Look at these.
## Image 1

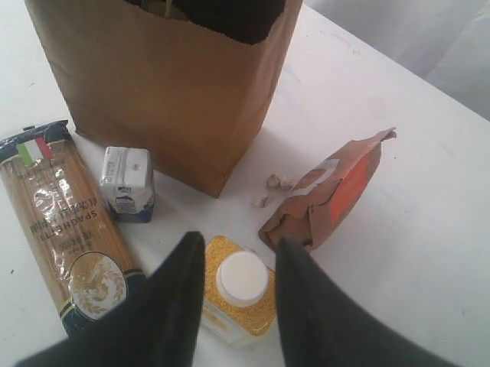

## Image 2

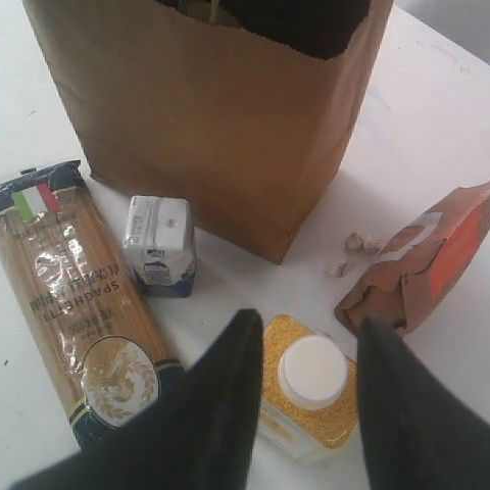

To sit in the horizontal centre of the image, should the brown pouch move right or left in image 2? Left.
